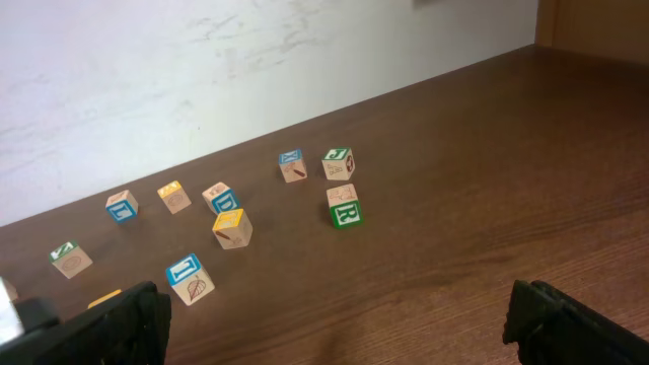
How far do you reckon the surface at (229, 226) is from the surface at (560, 54)? (in centimetres) Round it. Answer in a sentence.
Answer:
It comes to 60 cm.
The surface at (523, 121) vs the surface at (160, 302), which is nearer the lens? Tell me briefly.
Answer:
The surface at (160, 302).
From the camera's point of view, how much farther is the surface at (223, 195) than the surface at (229, 226)? (in centimetres) Round it. Tell me briefly.
Answer:
By about 6 cm.
The surface at (560, 54) vs the surface at (346, 332), which is nearer the lens? Answer in a sentence.
Answer:
The surface at (346, 332) is nearer the lens.
what is distance between the surface at (480, 310) and the surface at (523, 121)
(in centimetres) Round it. Answer in a sentence.
Answer:
My estimate is 29 cm.
Estimate the camera's range to the surface at (480, 310). (in centimetres) Round it. Answer in a sentence.
Answer:
It's roughly 24 cm from the lens.
Let me check the distance from the surface at (160, 302) to the surface at (223, 195). (in centimetres) Round it. Tell me briefly.
Answer:
Around 33 cm, point to point.
